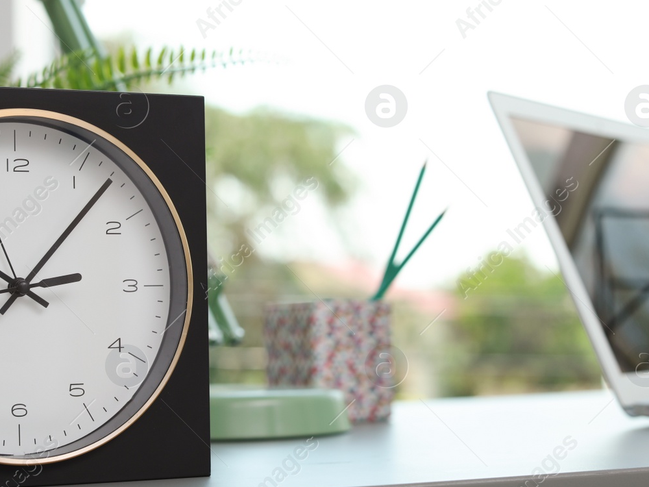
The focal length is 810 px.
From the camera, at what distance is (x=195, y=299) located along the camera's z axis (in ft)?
1.86

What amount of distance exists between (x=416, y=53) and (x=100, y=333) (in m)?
2.74

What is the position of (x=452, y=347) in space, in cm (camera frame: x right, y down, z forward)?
(76, 63, 500)

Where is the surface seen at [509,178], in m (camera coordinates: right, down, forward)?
(0.64, -0.23, 2.88)

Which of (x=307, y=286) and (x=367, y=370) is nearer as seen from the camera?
(x=367, y=370)

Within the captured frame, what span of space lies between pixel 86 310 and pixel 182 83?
380 centimetres

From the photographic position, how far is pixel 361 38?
10.8 feet

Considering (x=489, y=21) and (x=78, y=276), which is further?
(x=489, y=21)

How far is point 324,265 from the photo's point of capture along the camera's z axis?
492 cm

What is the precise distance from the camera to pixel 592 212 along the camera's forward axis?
1.00 m

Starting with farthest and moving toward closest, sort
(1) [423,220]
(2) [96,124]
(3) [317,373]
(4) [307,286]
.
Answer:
(4) [307,286] > (1) [423,220] > (3) [317,373] > (2) [96,124]

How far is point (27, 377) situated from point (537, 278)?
15.9 feet

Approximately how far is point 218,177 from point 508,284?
1.93 meters

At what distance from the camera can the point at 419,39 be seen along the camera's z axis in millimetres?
3243

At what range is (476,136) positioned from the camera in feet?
10.0

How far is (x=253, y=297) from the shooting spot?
16.2ft

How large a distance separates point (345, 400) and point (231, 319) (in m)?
0.17

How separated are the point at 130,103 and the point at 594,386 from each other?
4.76 meters

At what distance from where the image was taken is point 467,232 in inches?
154

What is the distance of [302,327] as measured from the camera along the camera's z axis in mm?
1033

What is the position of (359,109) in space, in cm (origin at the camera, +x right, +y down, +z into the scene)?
(11, -44, 268)

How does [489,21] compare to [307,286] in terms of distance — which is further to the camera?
[307,286]

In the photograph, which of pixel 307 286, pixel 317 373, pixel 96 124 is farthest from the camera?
pixel 307 286
